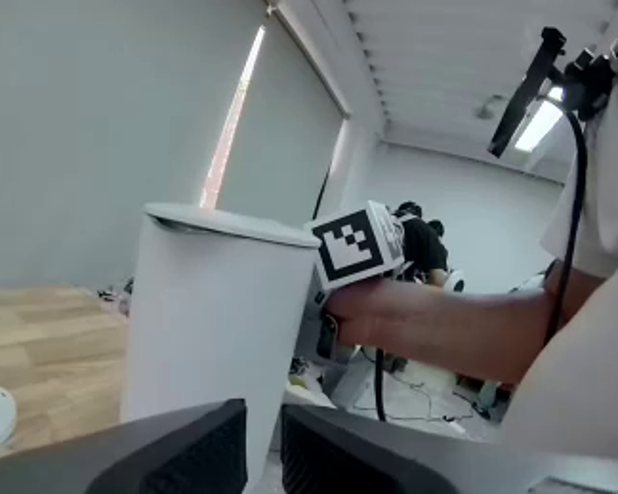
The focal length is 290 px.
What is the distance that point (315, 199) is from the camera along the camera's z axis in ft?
8.652

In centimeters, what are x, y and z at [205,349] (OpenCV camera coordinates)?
(-5.6, 5.7, 14.5)

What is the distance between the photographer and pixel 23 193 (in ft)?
2.173

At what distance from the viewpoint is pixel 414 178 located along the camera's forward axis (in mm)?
3803

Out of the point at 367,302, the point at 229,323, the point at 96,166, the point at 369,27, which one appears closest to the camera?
the point at 229,323

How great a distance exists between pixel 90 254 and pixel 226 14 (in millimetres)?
1212

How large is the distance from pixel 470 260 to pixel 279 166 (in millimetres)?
2937

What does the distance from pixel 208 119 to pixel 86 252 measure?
825 mm

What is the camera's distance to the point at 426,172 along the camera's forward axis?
12.351 ft

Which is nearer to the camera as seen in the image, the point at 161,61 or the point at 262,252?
the point at 262,252

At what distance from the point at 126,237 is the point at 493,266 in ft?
13.150

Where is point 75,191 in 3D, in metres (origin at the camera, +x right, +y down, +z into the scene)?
(-0.838, -0.217, 0.836)

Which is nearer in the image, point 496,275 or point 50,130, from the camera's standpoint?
point 50,130

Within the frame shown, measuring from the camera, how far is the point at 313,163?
231.4 centimetres

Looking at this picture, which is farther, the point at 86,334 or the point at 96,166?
the point at 96,166

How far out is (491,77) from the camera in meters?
1.989

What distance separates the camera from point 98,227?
0.980m

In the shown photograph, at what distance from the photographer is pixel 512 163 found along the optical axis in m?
2.818

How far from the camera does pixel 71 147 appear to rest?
30.00 inches

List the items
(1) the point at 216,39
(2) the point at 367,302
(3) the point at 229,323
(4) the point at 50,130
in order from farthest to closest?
(1) the point at 216,39
(4) the point at 50,130
(2) the point at 367,302
(3) the point at 229,323

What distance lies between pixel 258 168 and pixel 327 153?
35.04 inches

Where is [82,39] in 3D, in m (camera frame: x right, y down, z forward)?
(-0.678, -0.680, 0.631)

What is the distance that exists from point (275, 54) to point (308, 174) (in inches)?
39.60
